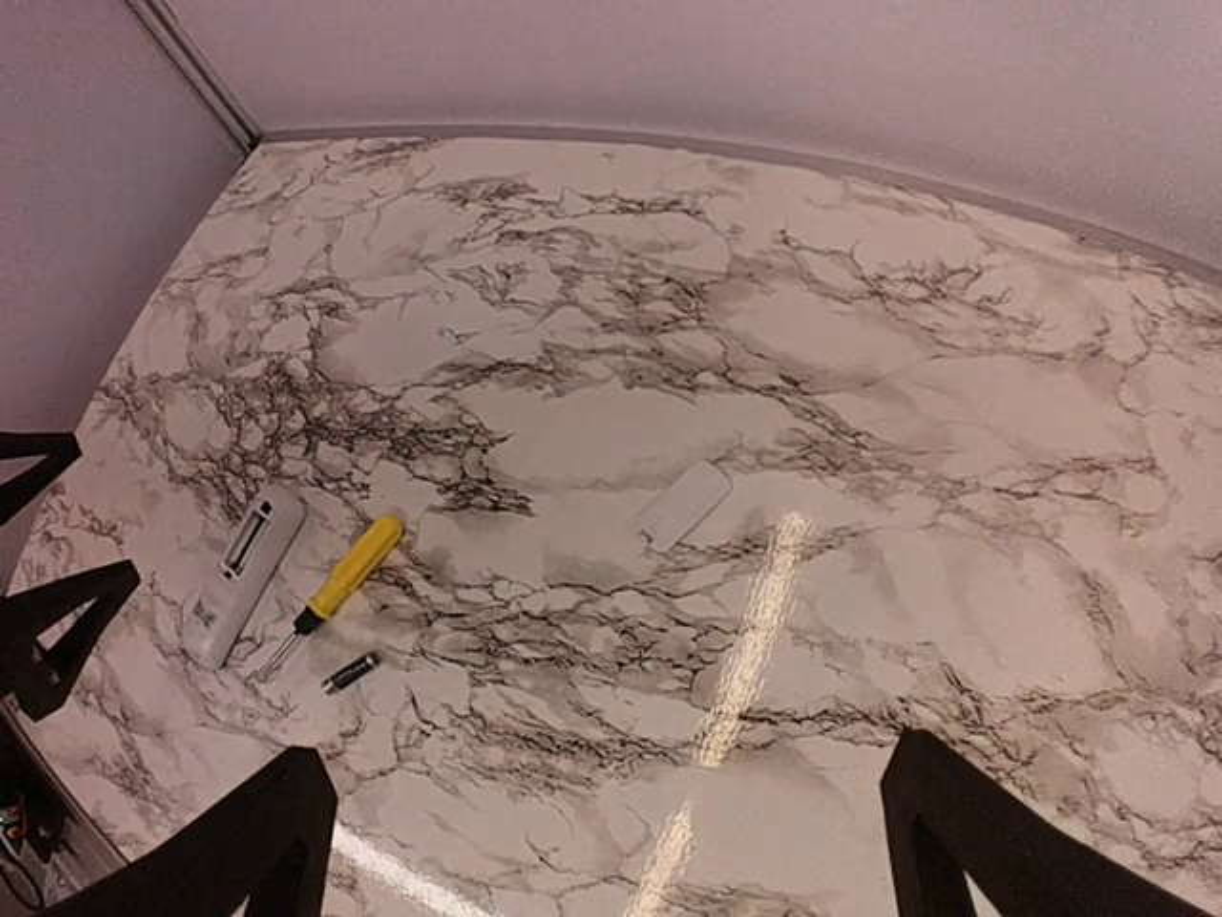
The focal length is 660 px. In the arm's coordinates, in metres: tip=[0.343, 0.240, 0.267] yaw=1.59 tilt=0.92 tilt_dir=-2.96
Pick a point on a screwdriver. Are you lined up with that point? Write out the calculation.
Screwdriver: at (384, 533)
Spot straight below the gripper: (704, 754)
Offset right in the image ≈ -0.193 m
Offset up in the image ≈ 0.135 m
Image right, in the arm's axes = (cos(yaw), sin(yaw)) = (cos(1.59), sin(1.59)) = (-0.019, 1.000)
Image up, in the arm's axes = (-sin(yaw), cos(yaw)) = (-1.000, -0.019)
Move = offset right · image right + offset up · image up = -0.193 · (-0.019, 1.000) + 0.135 · (-1.000, -0.019) = (-0.131, -0.196) m
Goal = tip + move = (0.343, 0.240) + (-0.131, -0.196) = (0.212, 0.044) m
Distance to move = √((-0.131)² + (-0.196)²) = 0.236 m
Lined up (within 0.02 m)? 0.236 ≥ 0.02, so no
